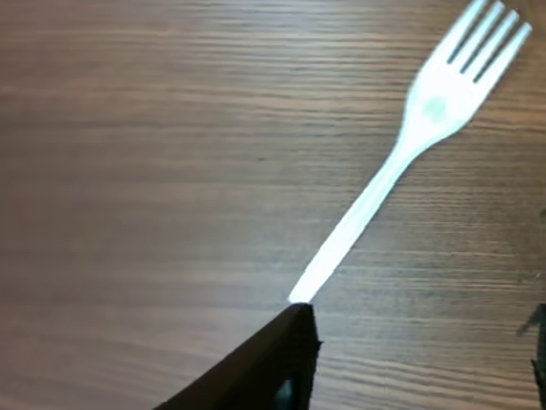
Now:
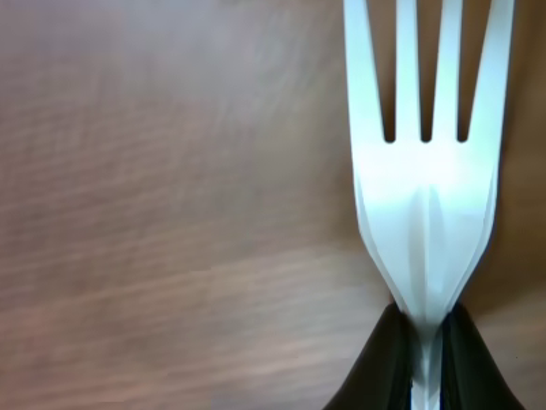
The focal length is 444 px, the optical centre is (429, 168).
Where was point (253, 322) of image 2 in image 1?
[375, 74]
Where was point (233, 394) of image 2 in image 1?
[345, 121]
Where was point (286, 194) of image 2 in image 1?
[421, 0]
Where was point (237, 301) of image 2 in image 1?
[371, 58]
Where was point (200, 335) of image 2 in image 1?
[342, 75]
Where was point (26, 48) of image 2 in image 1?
out of view
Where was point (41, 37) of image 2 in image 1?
out of view
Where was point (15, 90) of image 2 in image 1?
out of view
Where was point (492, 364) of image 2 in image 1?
on the gripper
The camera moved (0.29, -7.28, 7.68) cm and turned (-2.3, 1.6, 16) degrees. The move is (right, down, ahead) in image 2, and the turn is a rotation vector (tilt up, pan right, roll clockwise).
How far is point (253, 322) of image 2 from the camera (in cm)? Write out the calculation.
Same point in image 1: (375, 74)
Lens distortion: small
With the camera's turn undone = (375, 74) rotated by (2.3, -1.6, -16) degrees = (335, 76)
Parallax in y = 76 - 322 = -246 px
Pixels from centre = 76 - 168 = -92 px
Depth = (focal length * move down - pixels from centre * move ahead) / parallax = (444 * (-7.28) - (-92) * 7.68) / (-246) = (-3232.32 - (-706.56)) / (-246) = -2525.76 / (-246) = 10.3 cm
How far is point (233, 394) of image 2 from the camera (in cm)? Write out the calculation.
Same point in image 1: (345, 121)
Lens distortion: small
With the camera's turn undone = (345, 121) rotated by (2.3, -1.6, -16) degrees = (320, 130)
Parallax in y = 130 - 394 = -264 px
Pixels from centre = 130 - 168 = -38 px
Depth = (focal length * move down - pixels from centre * move ahead) / parallax = (444 * (-7.28) - (-38) * 7.68) / (-264) = (-3232.32 - (-291.84)) / (-264) = -2940.48 / (-264) = 11.1 cm
